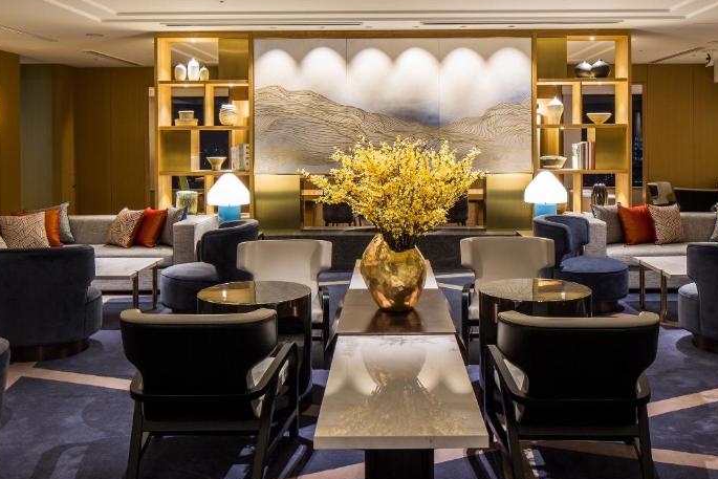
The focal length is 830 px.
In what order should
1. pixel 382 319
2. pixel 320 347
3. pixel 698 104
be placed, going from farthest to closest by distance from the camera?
pixel 698 104
pixel 320 347
pixel 382 319

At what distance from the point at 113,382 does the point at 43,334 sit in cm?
81

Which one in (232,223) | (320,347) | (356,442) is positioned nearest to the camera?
(356,442)

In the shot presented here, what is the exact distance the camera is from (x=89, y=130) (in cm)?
1502

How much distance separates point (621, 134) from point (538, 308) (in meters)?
5.85

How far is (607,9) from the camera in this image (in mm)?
8503

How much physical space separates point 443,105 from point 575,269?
317 centimetres

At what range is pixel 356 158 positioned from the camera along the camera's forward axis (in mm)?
3906

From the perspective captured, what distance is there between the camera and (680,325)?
6.44 meters

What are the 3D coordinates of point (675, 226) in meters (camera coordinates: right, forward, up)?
(3.30, 8.50, 0.13)

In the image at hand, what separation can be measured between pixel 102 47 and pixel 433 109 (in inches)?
194

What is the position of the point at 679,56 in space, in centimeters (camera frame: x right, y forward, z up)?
(513, 1290, 293)

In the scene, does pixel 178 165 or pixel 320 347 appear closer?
pixel 320 347

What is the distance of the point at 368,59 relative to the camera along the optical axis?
9715 mm

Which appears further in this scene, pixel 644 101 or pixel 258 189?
pixel 644 101

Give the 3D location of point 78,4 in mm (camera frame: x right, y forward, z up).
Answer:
(-2784, 8236, 2332)

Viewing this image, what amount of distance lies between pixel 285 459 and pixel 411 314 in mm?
919

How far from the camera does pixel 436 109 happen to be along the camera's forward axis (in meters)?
9.70

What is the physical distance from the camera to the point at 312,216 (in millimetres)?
10393

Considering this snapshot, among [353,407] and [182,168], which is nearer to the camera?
[353,407]

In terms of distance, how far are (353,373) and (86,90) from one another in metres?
13.2

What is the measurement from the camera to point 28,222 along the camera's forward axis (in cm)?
817

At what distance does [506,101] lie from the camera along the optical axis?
31.7 ft
